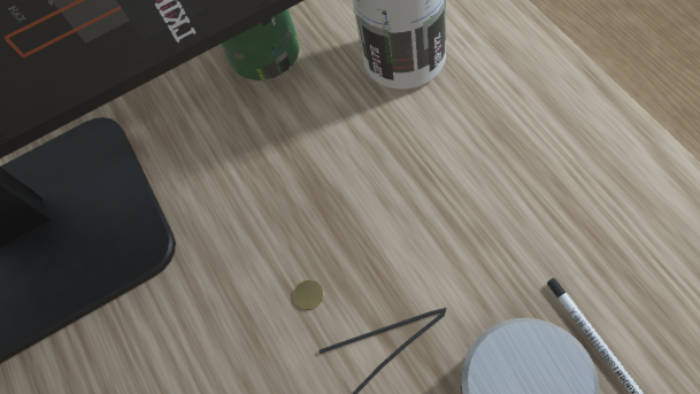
Along the viewing direction, how far away is pixel (491, 393)? Give it in millimeters. Use a full sentence.
Measured from the camera, pixel (491, 393) is 365 mm away.
How far does the camera sit from the can near (529, 387)? Give it in millimeters. Use a full sentence.
The depth of the can near (529, 387) is 364 mm.
Based on this photo, what's the distance between the pen near (615, 364) and pixel (264, 313)? Give it in millimeters. Use a full sentence.
The Euclidean distance from the pen near (615, 364) to pixel (264, 313) measures 249 mm.
does the coin near (308, 294) sit closer to the lens than the pen near (615, 364) does
no
